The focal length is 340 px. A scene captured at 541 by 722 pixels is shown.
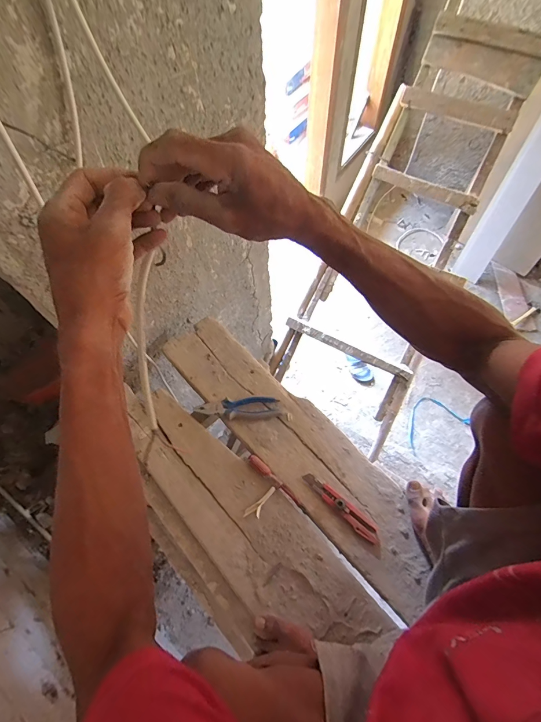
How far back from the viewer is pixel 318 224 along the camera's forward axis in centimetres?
29.8

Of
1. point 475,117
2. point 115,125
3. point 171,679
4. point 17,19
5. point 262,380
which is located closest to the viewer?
point 171,679

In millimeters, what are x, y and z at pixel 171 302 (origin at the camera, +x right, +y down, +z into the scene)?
(-265, -155, 914)

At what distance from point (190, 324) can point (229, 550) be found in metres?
0.626

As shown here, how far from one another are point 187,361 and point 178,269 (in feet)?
0.784

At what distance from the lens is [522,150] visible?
7.058ft

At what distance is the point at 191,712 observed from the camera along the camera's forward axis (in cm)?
19.8

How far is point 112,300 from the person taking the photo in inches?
9.55

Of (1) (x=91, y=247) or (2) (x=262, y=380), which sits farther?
(2) (x=262, y=380)

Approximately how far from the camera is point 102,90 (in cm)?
51.1

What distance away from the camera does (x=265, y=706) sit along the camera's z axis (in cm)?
25.3

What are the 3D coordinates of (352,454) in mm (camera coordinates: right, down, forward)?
(174, 197, 728)

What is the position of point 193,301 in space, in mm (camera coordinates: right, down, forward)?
(-226, -173, 1001)

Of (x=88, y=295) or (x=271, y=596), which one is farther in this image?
(x=271, y=596)

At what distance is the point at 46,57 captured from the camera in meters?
0.439

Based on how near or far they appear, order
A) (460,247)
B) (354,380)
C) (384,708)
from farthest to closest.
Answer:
(460,247) → (354,380) → (384,708)

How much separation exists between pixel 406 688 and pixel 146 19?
0.851 m

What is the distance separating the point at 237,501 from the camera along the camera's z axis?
2.240 feet

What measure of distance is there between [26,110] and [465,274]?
269.1cm

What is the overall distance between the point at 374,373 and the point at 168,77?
1.706 metres

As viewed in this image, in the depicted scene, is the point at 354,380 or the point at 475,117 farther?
the point at 354,380

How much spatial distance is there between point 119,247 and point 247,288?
1.044 m

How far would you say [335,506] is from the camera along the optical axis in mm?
673
